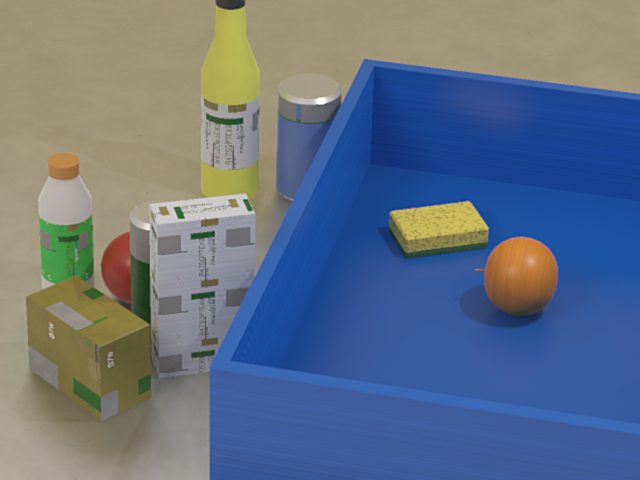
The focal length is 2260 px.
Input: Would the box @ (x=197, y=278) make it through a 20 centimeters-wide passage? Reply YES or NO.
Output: YES
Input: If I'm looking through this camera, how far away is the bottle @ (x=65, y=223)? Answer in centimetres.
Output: 214
